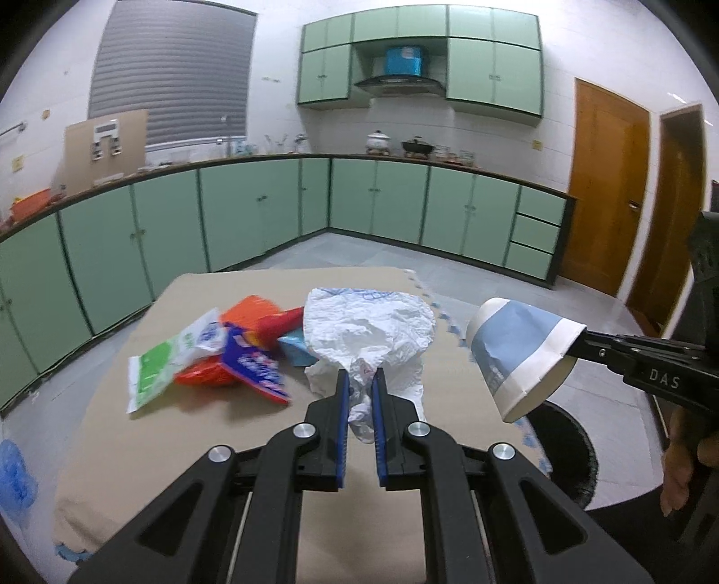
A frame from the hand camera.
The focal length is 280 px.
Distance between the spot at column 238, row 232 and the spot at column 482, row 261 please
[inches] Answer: About 72.3 inches apart.
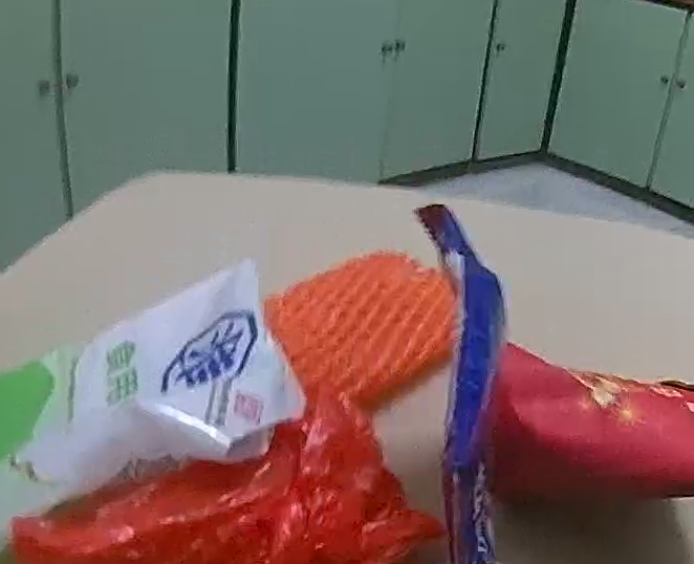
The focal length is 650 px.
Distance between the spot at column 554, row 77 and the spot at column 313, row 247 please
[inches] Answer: About 86.7 inches apart.
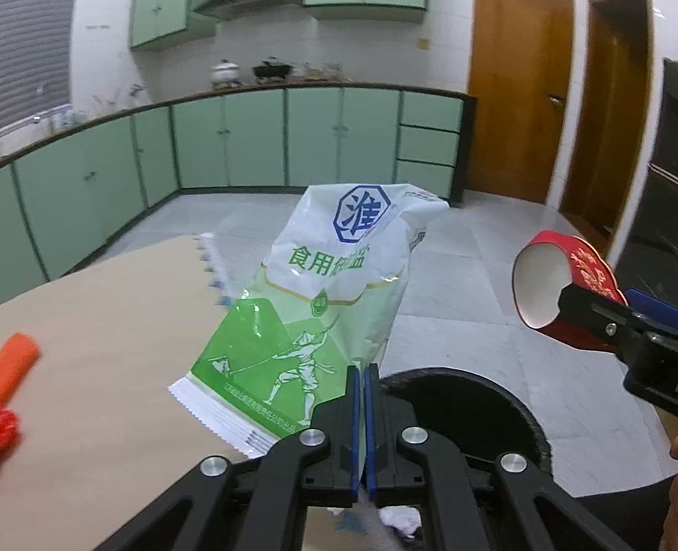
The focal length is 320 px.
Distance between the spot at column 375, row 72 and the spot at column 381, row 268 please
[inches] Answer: About 96.6 inches apart.
